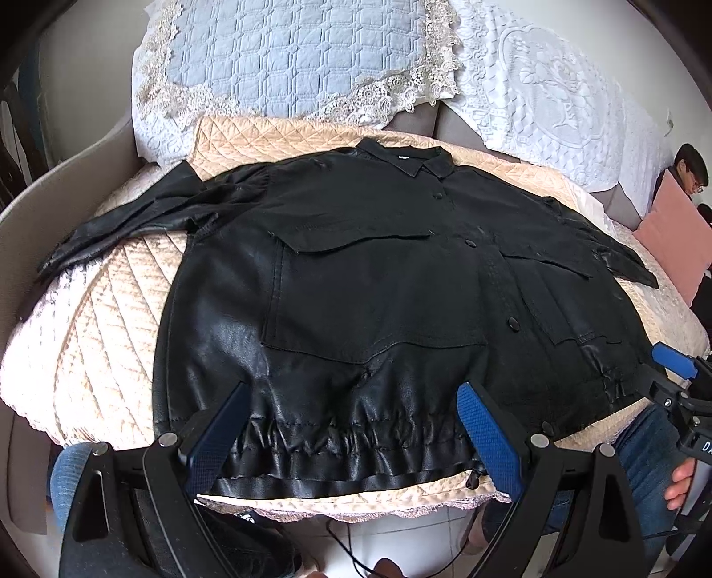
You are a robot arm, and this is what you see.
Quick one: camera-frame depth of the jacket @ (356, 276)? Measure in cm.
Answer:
22.1
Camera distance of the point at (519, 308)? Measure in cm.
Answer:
22.4
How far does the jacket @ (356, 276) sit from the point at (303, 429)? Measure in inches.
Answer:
5.1
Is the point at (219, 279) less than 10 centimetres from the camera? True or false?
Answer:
false
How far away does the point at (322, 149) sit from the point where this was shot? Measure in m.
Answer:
0.453
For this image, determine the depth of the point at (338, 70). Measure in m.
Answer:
0.367
